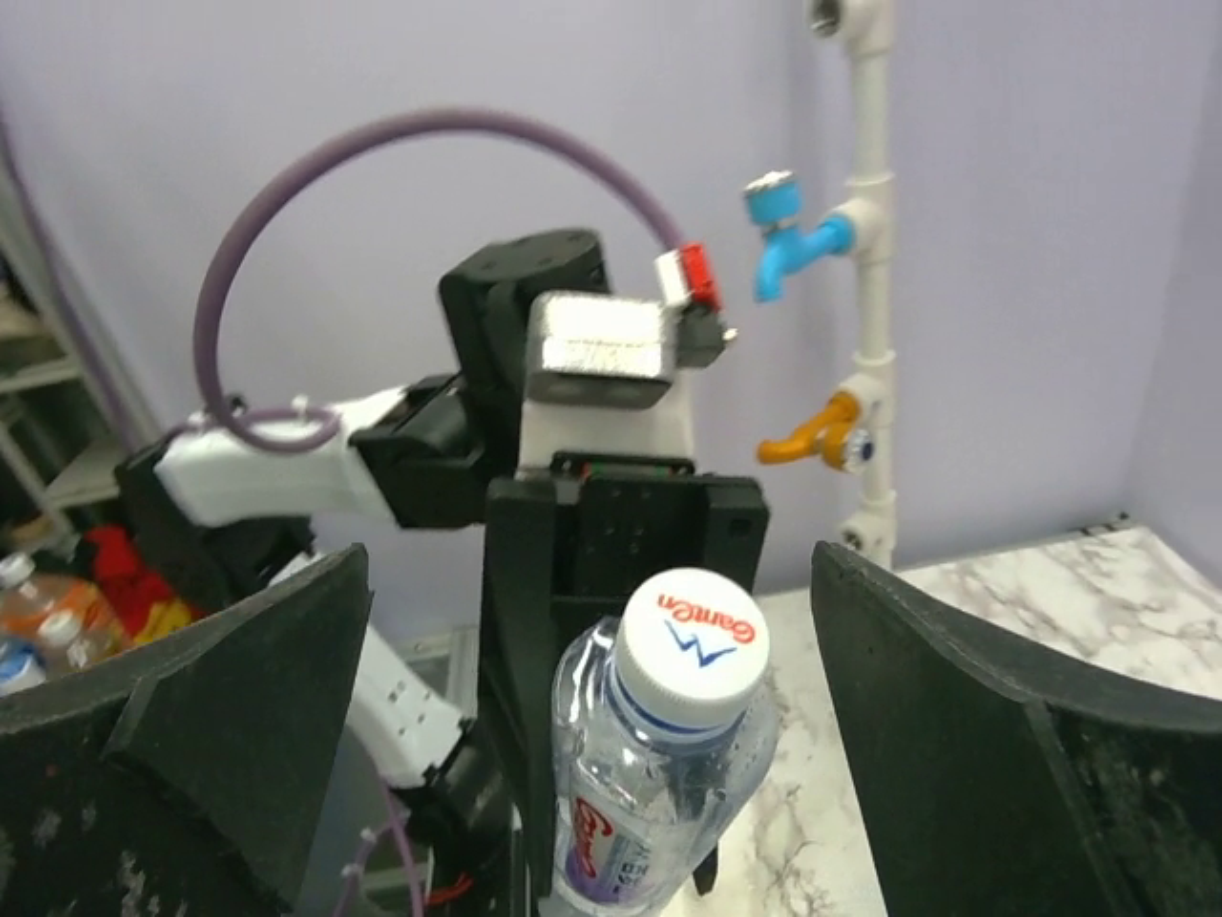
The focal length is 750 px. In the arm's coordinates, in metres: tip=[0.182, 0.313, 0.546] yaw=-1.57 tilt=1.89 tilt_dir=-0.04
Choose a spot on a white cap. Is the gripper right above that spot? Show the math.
White cap: at (690, 658)
Going straight down, the gripper lands at: (608, 659)
Error right in the image ≈ 0.017 m
Error up in the image ≈ -0.009 m
Image right, in the arm's axes = (cos(yaw), sin(yaw)) = (cos(-1.57), sin(-1.57)) = (0.001, -1.000)
Image up, in the arm's axes = (-sin(yaw), cos(yaw)) = (1.000, 0.001)
Move = error right × image right + error up × image up = 0.017 × (0.001, -1.000) + (-0.009) × (1.000, 0.001) = (-0.009, -0.017) m
Target = tip + move = (0.182, 0.313) + (-0.009, -0.017) = (0.173, 0.296) m
Length of the move = √((-0.009)² + (-0.017)²) = 0.019 m
Lined up (within 0.02 m)? 0.019 < 0.02, so yes
